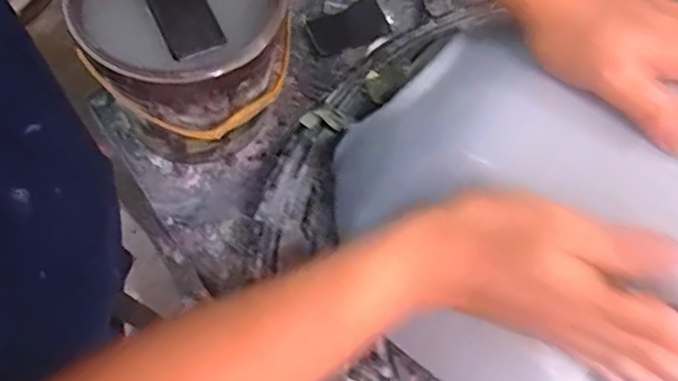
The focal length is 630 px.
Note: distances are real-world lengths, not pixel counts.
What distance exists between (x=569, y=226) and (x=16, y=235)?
28.1cm

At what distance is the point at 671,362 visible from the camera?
33.8 cm

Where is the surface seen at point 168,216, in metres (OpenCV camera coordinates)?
(-0.211, 0.032, 0.770)

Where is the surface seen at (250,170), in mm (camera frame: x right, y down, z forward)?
(-116, -26, 815)

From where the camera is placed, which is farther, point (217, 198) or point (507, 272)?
point (217, 198)

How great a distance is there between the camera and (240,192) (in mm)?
800

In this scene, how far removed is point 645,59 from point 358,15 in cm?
62.0

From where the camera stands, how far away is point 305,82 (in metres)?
0.883

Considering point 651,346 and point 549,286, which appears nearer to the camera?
point 549,286

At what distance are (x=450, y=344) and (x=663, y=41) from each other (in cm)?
24.1

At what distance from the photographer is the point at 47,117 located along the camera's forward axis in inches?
14.38

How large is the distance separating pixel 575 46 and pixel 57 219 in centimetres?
31.7

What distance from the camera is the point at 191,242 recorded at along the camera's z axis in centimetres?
76.7

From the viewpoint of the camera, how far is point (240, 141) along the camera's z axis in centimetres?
81.4

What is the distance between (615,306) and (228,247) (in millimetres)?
534

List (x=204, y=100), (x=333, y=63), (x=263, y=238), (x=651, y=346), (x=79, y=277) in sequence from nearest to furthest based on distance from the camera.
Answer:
1. (x=651, y=346)
2. (x=79, y=277)
3. (x=263, y=238)
4. (x=204, y=100)
5. (x=333, y=63)

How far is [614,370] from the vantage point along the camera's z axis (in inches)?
14.33

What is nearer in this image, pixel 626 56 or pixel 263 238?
pixel 626 56

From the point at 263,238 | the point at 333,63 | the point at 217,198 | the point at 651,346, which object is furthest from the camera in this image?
the point at 333,63

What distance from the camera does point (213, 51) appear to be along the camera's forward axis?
0.636 m

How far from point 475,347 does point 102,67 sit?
430 millimetres

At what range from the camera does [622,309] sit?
0.311 meters

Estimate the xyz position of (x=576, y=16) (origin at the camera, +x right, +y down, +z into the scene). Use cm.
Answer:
(13.2, -9.7, 35.5)
